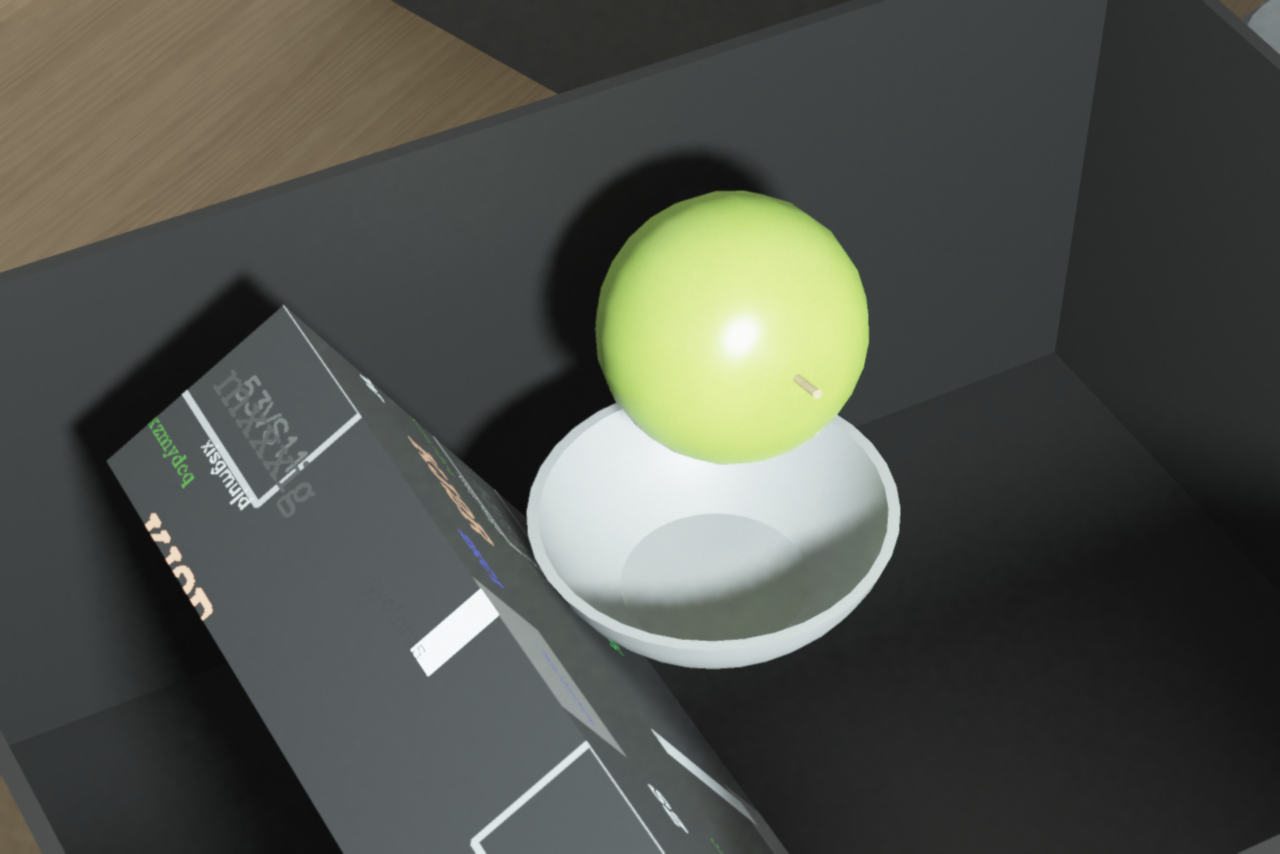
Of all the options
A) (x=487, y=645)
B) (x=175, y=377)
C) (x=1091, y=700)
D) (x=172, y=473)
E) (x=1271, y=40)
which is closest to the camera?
(x=487, y=645)

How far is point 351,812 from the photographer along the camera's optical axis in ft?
2.336

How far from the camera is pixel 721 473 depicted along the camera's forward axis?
0.878 metres

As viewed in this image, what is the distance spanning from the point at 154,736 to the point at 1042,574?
0.269 metres

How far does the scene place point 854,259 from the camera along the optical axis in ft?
3.117

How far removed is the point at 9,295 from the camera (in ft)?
2.611

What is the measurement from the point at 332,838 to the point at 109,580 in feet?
0.310

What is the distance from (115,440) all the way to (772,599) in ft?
0.594

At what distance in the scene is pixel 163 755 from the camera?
35.42 inches

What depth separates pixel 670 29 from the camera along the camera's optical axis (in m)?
1.066

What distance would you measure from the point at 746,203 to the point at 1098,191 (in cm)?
18.7

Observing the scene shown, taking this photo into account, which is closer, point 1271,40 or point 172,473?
point 172,473

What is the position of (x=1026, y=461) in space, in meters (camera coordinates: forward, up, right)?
(0.993, -0.011, 0.121)

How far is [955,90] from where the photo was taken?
0.924 metres

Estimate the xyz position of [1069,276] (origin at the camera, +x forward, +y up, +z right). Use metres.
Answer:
(1.005, 0.048, 0.136)

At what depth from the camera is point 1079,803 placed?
2.932 feet

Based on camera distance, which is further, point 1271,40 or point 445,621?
point 1271,40
